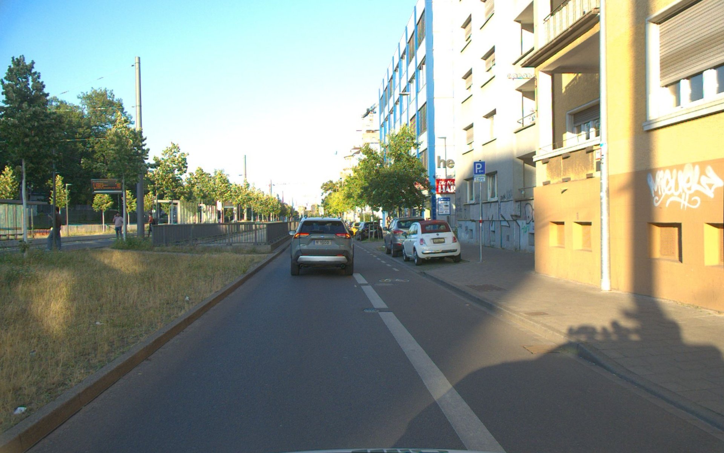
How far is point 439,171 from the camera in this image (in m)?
44.3

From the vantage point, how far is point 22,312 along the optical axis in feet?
33.9

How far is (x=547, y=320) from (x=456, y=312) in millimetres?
1927

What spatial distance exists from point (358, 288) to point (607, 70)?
688 centimetres

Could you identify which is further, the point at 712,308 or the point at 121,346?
the point at 712,308

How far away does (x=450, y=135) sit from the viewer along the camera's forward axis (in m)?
44.3

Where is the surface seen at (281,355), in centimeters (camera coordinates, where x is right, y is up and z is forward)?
(-100, -146, 703)

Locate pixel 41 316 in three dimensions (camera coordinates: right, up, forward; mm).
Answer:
(-5275, -1434, 9833)

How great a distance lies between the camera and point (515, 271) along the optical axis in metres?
16.3

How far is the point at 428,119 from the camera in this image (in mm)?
44216

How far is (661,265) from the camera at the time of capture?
10.3 m

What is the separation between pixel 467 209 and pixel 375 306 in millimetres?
23687

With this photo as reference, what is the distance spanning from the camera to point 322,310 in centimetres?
1069

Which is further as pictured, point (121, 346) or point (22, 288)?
point (22, 288)

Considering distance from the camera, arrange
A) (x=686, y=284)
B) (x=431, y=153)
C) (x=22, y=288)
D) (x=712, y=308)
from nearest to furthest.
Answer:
(x=712, y=308)
(x=686, y=284)
(x=22, y=288)
(x=431, y=153)

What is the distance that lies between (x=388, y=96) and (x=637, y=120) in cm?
6004

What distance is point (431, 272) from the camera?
1716 centimetres

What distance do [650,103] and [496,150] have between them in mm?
17773

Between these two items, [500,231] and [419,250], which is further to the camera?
[500,231]

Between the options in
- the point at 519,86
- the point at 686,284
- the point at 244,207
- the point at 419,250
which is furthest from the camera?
the point at 244,207

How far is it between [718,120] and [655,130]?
165 centimetres

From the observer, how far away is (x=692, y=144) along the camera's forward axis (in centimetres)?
953

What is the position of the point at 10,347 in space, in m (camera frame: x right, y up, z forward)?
(-4.19, -1.39, 7.14)
